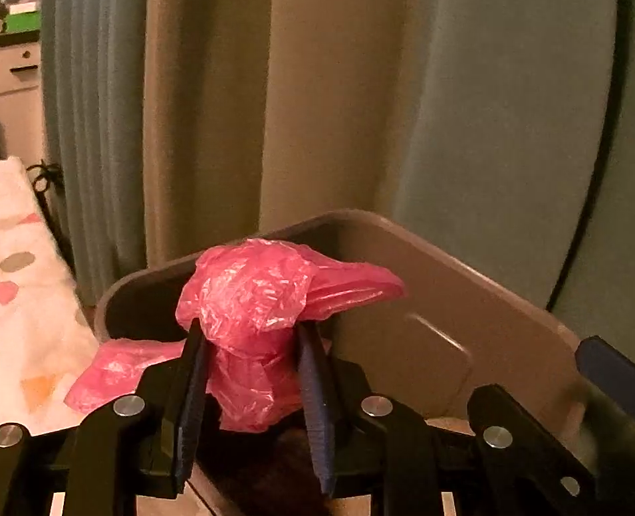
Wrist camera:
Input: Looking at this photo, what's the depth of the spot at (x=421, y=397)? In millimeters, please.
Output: ~316 mm
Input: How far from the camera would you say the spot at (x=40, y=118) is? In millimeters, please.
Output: ~969 mm
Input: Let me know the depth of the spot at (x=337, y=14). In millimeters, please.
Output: ~249 mm
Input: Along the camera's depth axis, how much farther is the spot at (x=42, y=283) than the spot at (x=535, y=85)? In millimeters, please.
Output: ~34 mm
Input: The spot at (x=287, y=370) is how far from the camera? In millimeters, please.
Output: ~110 mm
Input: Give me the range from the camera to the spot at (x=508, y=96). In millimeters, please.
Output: ~215 mm
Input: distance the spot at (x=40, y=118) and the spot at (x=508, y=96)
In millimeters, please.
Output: ~1258 mm
